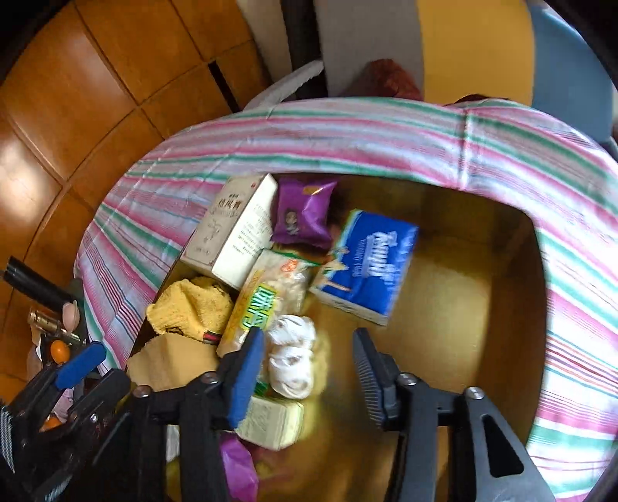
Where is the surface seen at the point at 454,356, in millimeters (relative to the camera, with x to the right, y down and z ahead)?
(105, 61, 138)

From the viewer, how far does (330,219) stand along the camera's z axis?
0.203 meters

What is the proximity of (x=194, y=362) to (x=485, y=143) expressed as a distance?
0.405 m

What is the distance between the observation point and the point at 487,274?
0.507ft

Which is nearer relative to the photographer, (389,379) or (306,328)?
(389,379)

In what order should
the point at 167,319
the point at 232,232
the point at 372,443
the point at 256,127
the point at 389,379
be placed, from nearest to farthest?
1. the point at 389,379
2. the point at 372,443
3. the point at 167,319
4. the point at 232,232
5. the point at 256,127

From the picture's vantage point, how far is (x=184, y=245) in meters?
0.280

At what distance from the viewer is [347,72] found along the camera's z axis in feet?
2.092

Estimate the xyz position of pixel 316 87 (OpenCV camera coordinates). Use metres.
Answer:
(0.037, -0.727, 0.736)

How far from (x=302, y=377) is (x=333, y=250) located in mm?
88

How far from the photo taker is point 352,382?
0.499ft

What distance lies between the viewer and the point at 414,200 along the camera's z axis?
16.9cm

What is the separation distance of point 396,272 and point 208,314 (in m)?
0.137

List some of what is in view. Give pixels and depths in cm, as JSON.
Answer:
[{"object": "gold tray", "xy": [482, 278], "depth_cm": 15.5}, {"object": "small pale box", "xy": [270, 423], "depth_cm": 12.0}, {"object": "blue tissue pack", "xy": [367, 266], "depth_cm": 15.1}, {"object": "purple snack packet", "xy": [303, 217], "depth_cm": 18.3}, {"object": "green-and-yellow noodle bag", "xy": [262, 304], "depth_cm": 16.3}, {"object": "yellow towel", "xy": [189, 309], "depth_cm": 16.0}]

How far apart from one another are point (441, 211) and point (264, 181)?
0.486ft

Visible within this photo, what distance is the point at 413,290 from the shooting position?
6.72 inches

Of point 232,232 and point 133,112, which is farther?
point 133,112

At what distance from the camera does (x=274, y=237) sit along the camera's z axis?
210 mm
